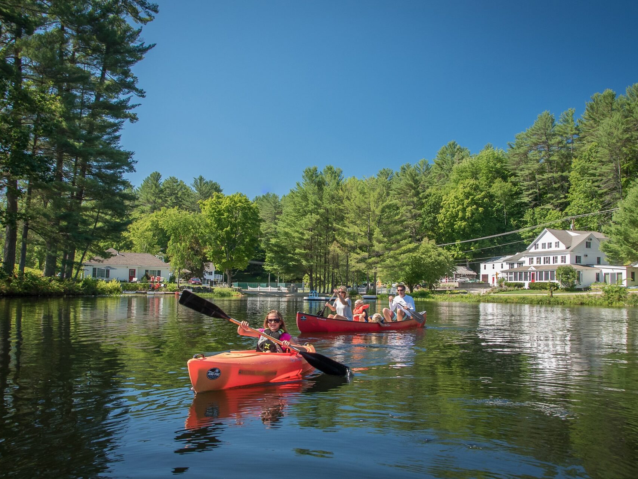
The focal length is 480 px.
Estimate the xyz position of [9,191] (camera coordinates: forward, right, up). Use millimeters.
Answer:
(28955, -18203, 2801)

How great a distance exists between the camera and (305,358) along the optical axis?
9.75 metres

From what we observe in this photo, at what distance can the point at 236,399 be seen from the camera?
8.32 metres

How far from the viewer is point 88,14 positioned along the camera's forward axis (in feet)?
108

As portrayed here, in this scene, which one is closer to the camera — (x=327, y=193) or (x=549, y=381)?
(x=549, y=381)

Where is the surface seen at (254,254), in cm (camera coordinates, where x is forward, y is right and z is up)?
(7015, -931, -213)

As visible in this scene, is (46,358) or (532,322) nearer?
(46,358)

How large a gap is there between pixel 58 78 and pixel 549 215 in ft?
236

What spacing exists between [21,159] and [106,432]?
23.0 m

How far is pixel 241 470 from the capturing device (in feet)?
17.4

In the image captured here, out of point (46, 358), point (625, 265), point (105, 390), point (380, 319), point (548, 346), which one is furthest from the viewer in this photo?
point (625, 265)

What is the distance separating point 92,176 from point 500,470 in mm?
40458

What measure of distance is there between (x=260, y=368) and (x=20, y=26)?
23.9 metres

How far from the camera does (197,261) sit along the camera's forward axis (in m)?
64.5

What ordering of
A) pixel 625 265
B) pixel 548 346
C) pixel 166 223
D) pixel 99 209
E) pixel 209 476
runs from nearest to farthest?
1. pixel 209 476
2. pixel 548 346
3. pixel 99 209
4. pixel 625 265
5. pixel 166 223

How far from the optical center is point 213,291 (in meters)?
53.4

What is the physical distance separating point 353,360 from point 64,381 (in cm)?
645

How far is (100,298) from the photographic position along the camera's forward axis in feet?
131

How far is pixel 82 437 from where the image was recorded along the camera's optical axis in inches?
246

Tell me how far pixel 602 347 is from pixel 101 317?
797 inches

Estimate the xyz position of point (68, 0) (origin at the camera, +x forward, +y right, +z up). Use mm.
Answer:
(28828, -14672, 14016)

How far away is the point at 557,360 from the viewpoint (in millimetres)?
12570

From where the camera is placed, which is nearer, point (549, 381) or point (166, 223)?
point (549, 381)
